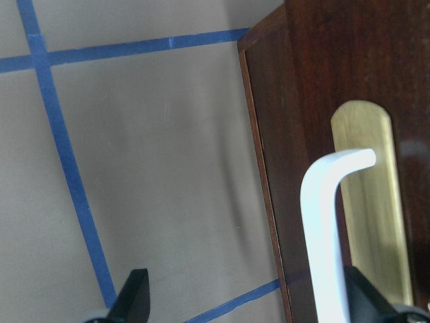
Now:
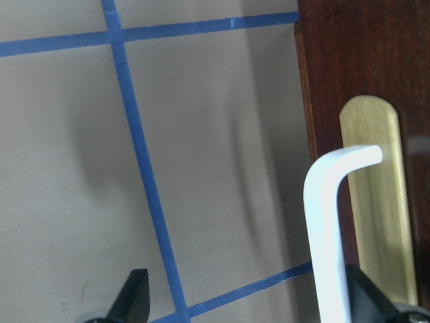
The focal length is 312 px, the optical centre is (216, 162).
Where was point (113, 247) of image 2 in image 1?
[46, 287]
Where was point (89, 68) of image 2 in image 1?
[11, 95]
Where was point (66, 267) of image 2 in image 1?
out of view
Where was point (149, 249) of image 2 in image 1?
[87, 287]
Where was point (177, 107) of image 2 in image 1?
[113, 132]
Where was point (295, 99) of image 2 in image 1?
[242, 119]
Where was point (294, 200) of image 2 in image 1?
[246, 223]
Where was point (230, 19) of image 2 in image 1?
[168, 39]
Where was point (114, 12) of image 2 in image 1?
[38, 34]
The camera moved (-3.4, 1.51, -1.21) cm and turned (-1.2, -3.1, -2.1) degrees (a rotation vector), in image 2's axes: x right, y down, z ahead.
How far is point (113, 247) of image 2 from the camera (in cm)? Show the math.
Same point in image 1: (46, 287)
Lens distortion: small
Corrected for the turn = (46, 287) rotated by (1.2, 3.1, 2.1) degrees = (64, 270)
Shift in x = 64 - 113 = -49 px
Pixels from centre = 64 - 216 = -152 px
Depth = (focal length · move right - pixels from centre · move ahead) / shift = (312 · (-3.4) - (-152) · (-1.21)) / (-49) = (-1060.8 - 183.92) / (-49) = -1244.72 / (-49) = 25.4 cm
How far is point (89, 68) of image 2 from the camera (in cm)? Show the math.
Same point in image 1: (11, 95)
Lens distortion: small
Corrected for the turn = (11, 95) rotated by (1.2, 3.1, 2.1) degrees = (36, 83)
Shift in x = 36 - 89 = -53 px
Pixels from centre = 36 - 216 = -180 px
Depth = (focal length · move right - pixels from centre · move ahead) / shift = (312 · (-3.4) - (-180) · (-1.21)) / (-53) = (-1060.8 - 217.8) / (-53) = -1278.6 / (-53) = 24.1 cm
